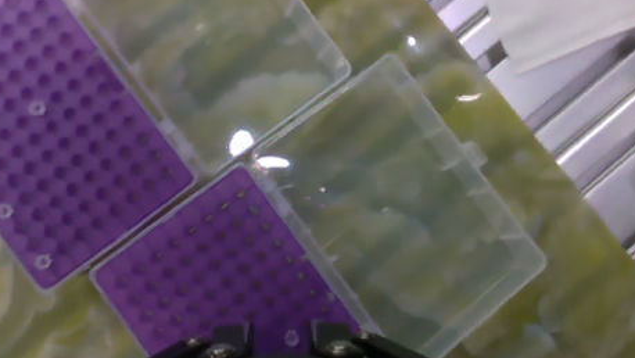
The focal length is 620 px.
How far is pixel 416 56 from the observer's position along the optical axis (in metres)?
0.313

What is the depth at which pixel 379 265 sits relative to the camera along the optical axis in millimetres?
310

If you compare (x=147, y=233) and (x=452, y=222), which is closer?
(x=147, y=233)

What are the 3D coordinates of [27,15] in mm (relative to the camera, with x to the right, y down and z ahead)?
(-122, -68, 257)

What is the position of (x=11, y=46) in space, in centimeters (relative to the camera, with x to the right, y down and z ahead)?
(-12.8, -5.5, 25.6)

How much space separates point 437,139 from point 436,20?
0.060m

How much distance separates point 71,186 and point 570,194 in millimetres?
236

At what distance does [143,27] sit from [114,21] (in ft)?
0.047

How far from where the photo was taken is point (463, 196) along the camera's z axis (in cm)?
31.3

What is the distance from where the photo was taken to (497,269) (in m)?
0.314

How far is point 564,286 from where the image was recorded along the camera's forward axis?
317 millimetres

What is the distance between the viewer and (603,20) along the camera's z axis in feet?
1.052

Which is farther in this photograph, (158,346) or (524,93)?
(524,93)

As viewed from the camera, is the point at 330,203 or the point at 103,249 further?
the point at 330,203

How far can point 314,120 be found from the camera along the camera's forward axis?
30.8 cm

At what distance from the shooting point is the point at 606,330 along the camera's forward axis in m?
0.318

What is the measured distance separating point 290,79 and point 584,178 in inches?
6.11

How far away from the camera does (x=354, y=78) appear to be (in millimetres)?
310

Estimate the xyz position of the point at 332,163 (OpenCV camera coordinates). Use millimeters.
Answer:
(7, -8, 309)

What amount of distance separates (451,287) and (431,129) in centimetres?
7.8

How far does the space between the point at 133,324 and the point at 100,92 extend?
0.097 meters
